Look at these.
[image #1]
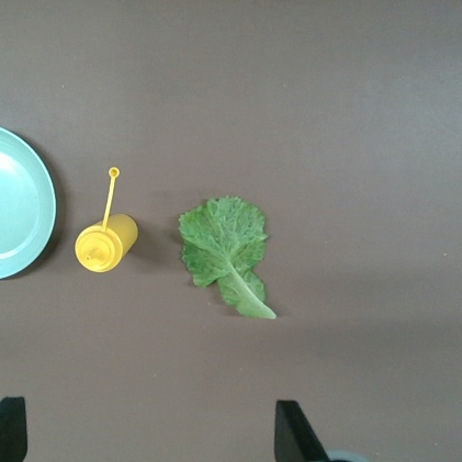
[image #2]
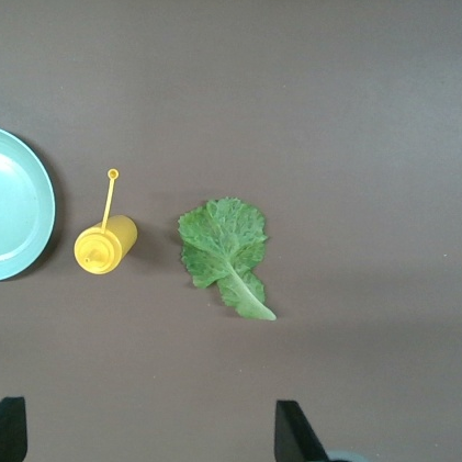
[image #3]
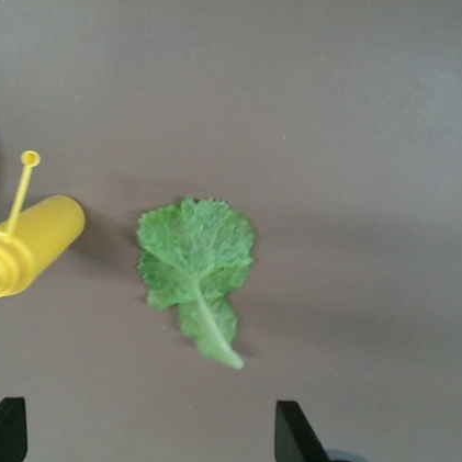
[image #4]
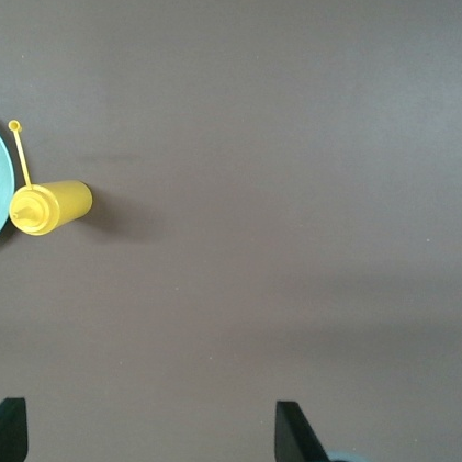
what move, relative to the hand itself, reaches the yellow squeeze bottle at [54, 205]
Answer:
107mm left / 79mm up / 243mm forward
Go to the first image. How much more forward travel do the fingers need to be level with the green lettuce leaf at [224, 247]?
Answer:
about 383mm
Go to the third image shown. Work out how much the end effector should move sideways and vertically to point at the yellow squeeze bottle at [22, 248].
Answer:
95mm left / 50mm up
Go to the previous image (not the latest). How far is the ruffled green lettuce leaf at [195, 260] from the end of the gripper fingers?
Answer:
about 247mm
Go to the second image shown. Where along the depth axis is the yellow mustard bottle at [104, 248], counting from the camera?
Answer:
about 410mm
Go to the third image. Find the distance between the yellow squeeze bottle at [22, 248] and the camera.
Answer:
about 284mm
